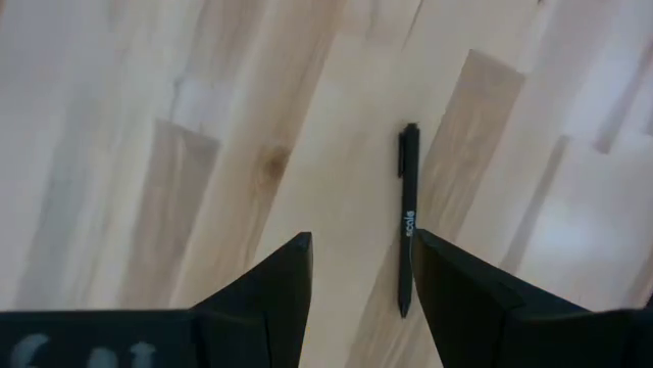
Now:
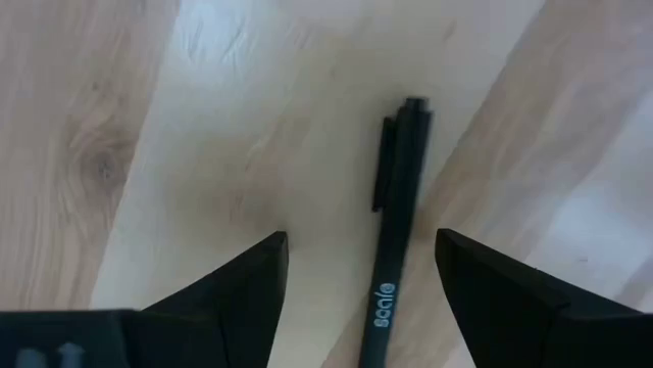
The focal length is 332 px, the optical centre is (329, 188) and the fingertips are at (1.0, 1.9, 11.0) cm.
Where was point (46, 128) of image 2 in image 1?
[251, 149]
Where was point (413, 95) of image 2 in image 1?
[410, 122]
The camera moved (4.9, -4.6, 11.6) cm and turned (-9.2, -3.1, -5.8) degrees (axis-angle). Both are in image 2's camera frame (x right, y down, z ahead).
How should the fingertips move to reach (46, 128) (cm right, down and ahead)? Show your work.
In image 1: (251, 149)
Lens distortion: small
Without the rotation = (251, 149) rotated by (9.2, 3.1, 5.8) degrees = (275, 87)
Parallax in x = 275 - 46 = 229 px
Pixels from centre = 275 - 329 = -54 px
Depth = (focal length * move right - pixels from centre * move ahead) / parallax = (332 * 4.9 - (-54) * 11.6) / 229 = (1626.8 - (-626.4)) / 229 = 2253.2 / 229 = 9.8 cm
Right of the camera ≈ -8.5 cm
Down from the camera ≈ -1.8 cm
Offset = (right, down, depth) - fingertips = (-8.5, -1.8, 9.8) - (1.0, 1.9, 11.0) = (-9.5, -3.7, -1.2) cm
Would the fingertips close on that exact spot? no
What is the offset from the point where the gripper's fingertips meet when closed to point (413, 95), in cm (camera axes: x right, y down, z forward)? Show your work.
In image 1: (410, 122)
Lens distortion: small
Without the rotation = (410, 122) rotated by (9.2, 3.1, 5.8) degrees = (443, 73)
Parallax in x = 443 - 413 = 30 px
Pixels from centre = 443 - 329 = 114 px
Depth = (focal length * move right - pixels from centre * move ahead) / parallax = (332 * 4.9 - 114 * 11.6) / 30 = (1626.8 - 1322.4) / 30 = 304.4 / 30 = 10.1 cm
Right of the camera = (x - centre x) * depth / focal length = (413 - 329) * 10.1 / 332 = 2.6 cm
Down from the camera = (y - centre y) * depth / focal length = (95 - 188) * 10.1 / 332 = -2.8 cm
Offset = (right, down, depth) - fingertips = (2.6, -2.8, 10.1) - (1.0, 1.9, 11.0) = (1.6, -4.7, -0.9) cm
Would the fingertips close on that exact spot? no
